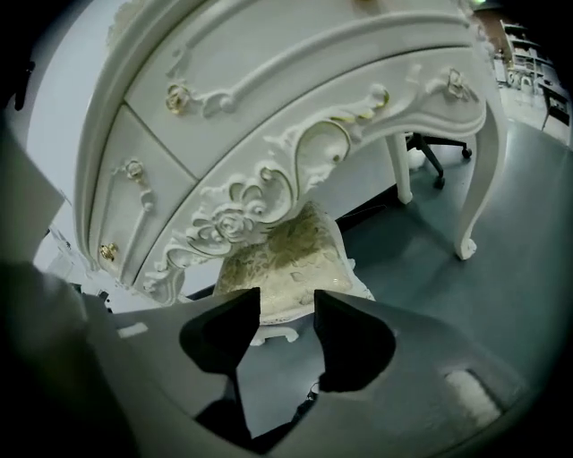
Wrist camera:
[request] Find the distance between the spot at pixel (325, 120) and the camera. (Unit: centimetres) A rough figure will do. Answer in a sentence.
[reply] From the viewpoint of this photo, the spot at pixel (325, 120) is 8 centimetres away.
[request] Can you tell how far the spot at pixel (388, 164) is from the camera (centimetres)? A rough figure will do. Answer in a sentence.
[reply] Seen from the camera, the spot at pixel (388, 164) lies at a depth of 51 centimetres.
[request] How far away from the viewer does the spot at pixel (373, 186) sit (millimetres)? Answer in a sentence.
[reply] The spot at pixel (373, 186) is at a depth of 587 millimetres.
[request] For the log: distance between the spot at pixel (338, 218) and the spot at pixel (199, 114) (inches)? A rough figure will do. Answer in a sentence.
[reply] As the crow flies, the spot at pixel (338, 218) to the spot at pixel (199, 114) is 28 inches.
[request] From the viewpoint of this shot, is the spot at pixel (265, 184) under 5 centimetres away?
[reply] no
